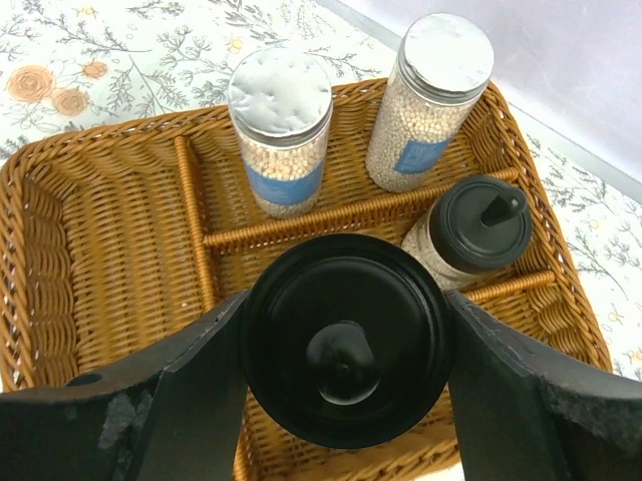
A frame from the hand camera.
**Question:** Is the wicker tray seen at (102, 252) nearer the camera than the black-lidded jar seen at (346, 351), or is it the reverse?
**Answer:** The black-lidded jar.

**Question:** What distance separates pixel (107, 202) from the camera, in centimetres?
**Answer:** 37cm.

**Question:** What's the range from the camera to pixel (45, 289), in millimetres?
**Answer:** 321mm.

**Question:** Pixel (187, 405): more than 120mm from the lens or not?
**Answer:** No.

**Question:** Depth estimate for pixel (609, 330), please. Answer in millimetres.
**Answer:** 373mm.

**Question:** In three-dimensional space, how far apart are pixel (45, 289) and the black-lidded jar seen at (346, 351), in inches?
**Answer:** 11in.

